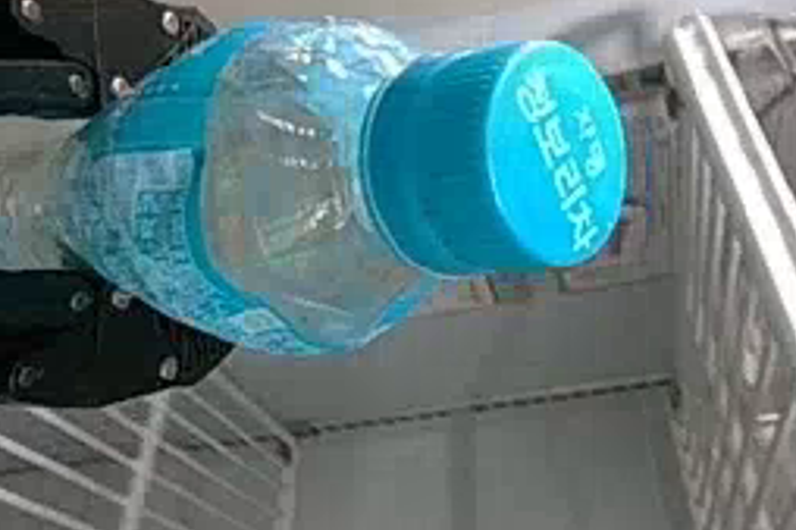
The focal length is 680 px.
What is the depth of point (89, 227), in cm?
12.4
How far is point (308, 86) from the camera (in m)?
0.11
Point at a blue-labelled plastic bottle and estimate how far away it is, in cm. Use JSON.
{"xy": [327, 167], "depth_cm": 10.4}
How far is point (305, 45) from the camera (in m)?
0.11
